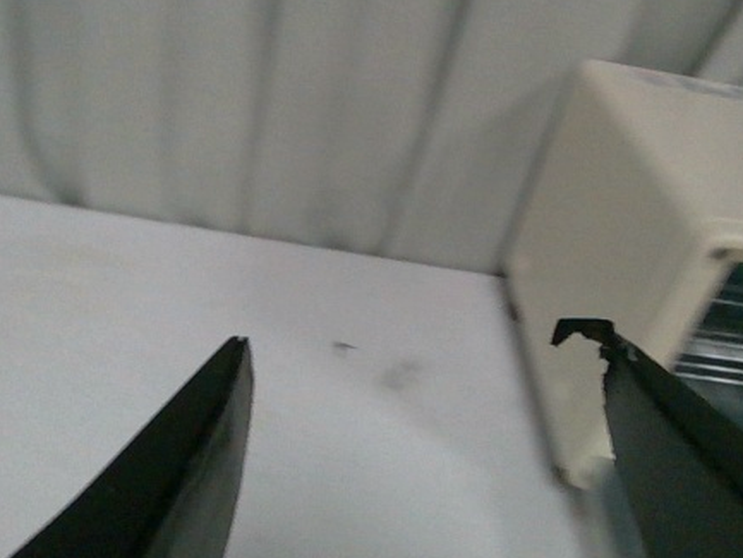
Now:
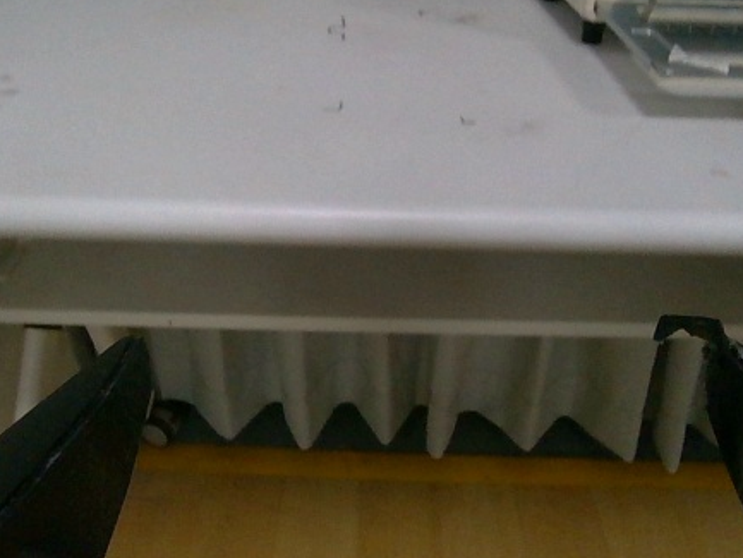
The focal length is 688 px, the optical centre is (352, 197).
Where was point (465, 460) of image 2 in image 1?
hidden
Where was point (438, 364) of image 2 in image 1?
hidden
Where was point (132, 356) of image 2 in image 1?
on the gripper
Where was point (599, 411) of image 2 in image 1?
hidden
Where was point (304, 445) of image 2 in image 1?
hidden
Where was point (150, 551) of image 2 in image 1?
out of view
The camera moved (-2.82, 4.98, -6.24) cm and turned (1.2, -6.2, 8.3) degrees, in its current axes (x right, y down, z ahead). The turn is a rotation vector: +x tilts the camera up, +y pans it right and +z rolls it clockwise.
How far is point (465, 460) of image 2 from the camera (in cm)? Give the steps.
Match in image 1: hidden, so can't triangulate
Depth by eye ≈ 94.0 cm
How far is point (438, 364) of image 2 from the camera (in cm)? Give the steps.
Match in image 1: hidden, so can't triangulate
Depth by eye ≈ 90.0 cm
